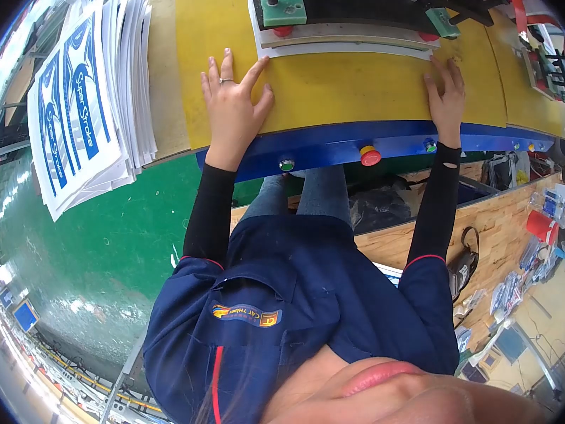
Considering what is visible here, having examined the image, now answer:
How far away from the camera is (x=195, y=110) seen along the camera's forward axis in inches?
11.69

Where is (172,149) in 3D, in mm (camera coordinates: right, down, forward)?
(-184, -104, 319)

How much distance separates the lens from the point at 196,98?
28.9cm

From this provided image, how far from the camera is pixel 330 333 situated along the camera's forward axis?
0.640 feet

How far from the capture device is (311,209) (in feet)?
2.04

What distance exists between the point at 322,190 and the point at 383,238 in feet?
0.92

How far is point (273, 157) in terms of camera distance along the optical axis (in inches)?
15.24

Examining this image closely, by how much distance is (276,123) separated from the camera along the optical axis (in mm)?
311

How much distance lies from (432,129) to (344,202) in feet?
1.18

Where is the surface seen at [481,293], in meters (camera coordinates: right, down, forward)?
(1.213, 0.491, 0.830)

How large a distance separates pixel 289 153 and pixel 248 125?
0.375ft

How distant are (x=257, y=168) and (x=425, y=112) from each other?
33.4 centimetres

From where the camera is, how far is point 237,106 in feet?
0.86

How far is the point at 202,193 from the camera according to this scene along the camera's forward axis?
1.056 feet

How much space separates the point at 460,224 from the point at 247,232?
2.661 feet

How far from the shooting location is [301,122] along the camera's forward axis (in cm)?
31.0

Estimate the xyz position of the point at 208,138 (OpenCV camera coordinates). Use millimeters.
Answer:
(-116, -115, 313)
